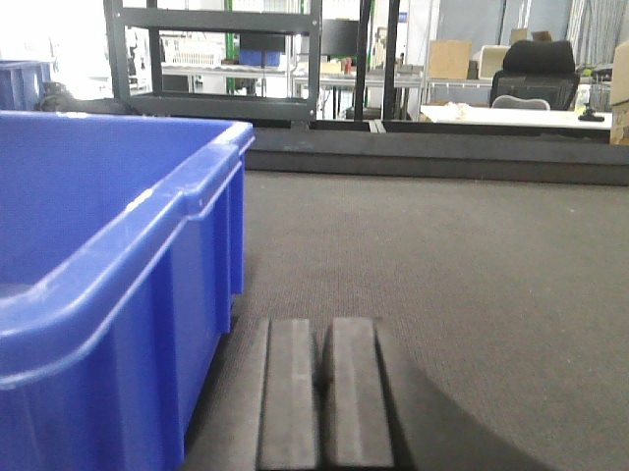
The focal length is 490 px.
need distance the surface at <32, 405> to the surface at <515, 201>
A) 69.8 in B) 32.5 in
B
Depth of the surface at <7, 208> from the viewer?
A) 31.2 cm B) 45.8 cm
B
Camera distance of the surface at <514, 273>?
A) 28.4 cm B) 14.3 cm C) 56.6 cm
C
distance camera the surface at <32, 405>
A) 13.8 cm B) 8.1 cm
A
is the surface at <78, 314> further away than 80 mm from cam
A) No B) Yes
B
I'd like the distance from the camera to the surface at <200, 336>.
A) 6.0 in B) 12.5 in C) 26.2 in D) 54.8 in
B
